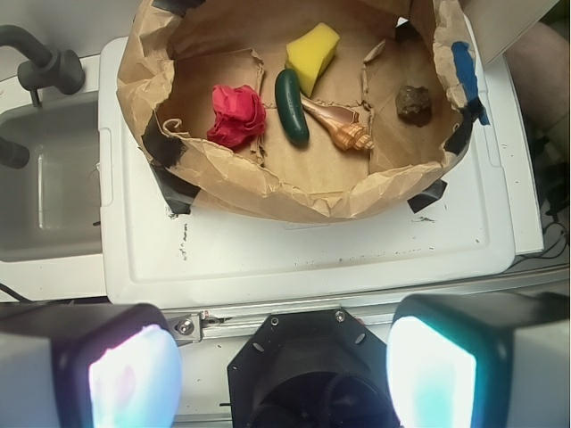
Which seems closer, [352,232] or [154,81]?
[154,81]

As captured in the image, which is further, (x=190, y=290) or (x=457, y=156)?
(x=190, y=290)

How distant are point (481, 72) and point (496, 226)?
0.166m

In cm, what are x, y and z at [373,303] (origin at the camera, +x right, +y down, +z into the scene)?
(9.7, 8.1, 27.8)

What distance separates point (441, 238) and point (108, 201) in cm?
33.6

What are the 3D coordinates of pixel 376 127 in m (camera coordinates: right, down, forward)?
(0.102, -0.089, 0.284)

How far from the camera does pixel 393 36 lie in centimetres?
29.4

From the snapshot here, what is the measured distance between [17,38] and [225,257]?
0.293m

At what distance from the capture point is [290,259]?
0.287m

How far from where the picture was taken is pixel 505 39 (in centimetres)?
25.9

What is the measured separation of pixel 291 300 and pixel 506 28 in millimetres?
337

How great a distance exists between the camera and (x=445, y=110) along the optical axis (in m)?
0.265

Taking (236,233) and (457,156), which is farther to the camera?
(236,233)

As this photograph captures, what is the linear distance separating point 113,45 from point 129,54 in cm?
16.1

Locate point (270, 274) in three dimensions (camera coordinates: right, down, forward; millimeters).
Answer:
(0, 54, 286)

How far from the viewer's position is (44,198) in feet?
1.199

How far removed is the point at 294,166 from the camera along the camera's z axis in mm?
290

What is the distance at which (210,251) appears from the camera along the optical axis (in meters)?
0.291

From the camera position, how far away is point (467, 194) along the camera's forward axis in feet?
0.932

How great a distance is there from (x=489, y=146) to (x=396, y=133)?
9.9cm

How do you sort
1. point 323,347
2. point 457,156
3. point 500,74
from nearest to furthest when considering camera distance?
point 457,156 < point 323,347 < point 500,74

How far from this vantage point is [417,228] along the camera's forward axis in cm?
28.3

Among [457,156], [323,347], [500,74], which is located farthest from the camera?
[500,74]
